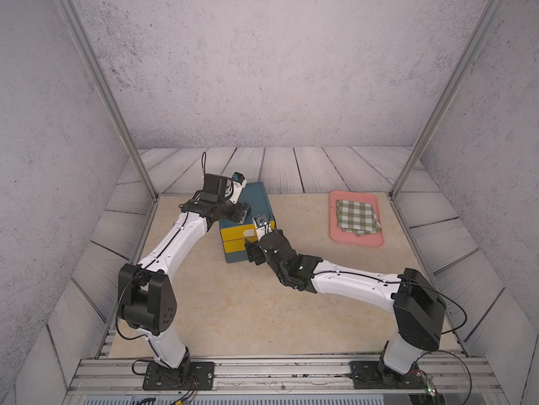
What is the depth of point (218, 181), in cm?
67.6
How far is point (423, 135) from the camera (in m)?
1.010
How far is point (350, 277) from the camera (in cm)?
53.4
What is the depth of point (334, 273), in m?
0.560
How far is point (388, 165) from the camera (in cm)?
115.7
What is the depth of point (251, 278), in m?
0.950
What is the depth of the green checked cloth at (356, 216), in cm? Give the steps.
True size ≈ 17.7 cm
Endpoints: (336, 216), (376, 216)
Size in pixels = 376 - 336 = 40 px
Focal length ≈ 250 px
Distance from the camera = focal length · true size / size in pixels = 250 · 17.7 / 40 = 110.6 cm
